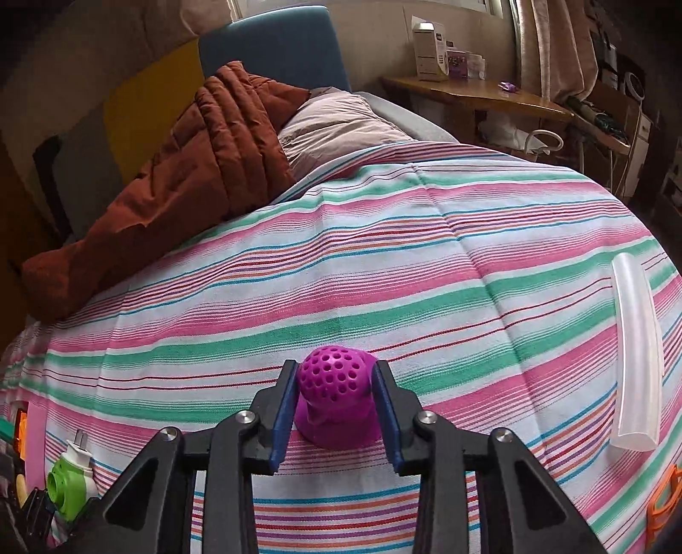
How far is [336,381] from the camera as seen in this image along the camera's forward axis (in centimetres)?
10.2

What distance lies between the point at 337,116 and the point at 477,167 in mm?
225

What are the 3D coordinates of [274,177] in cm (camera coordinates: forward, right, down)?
(27.2, -6.9, -13.8)

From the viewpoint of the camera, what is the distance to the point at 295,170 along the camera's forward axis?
296mm

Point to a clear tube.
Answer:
(637,362)

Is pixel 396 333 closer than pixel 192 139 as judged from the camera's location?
Yes

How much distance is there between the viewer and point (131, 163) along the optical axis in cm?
50.9

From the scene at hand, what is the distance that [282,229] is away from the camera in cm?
22.3

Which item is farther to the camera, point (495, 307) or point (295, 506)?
point (495, 307)

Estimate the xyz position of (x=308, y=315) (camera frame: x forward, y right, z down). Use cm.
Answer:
(16.6, -1.7, 1.1)

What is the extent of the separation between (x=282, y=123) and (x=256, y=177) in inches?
7.12

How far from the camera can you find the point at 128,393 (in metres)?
0.15

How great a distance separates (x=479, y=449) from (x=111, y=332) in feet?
0.99

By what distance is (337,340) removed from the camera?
152mm

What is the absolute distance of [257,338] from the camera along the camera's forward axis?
0.16 m

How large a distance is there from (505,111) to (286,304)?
0.70m

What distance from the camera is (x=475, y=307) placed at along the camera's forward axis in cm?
14.7

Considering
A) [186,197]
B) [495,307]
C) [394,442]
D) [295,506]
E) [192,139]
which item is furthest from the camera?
[192,139]
